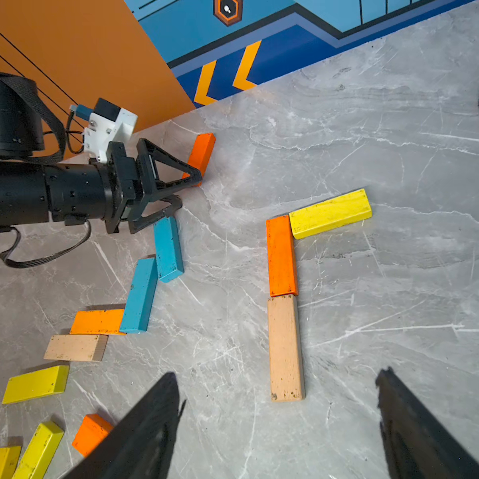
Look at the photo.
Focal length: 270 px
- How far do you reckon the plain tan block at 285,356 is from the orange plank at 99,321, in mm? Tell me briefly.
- Estimated: 264 mm.
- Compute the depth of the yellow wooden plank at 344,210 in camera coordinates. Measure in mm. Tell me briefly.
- I'd say 302 mm.
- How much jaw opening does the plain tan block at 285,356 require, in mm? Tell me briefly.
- Roughly 31 mm.
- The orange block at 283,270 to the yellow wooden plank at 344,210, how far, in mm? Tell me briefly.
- roughly 93 mm
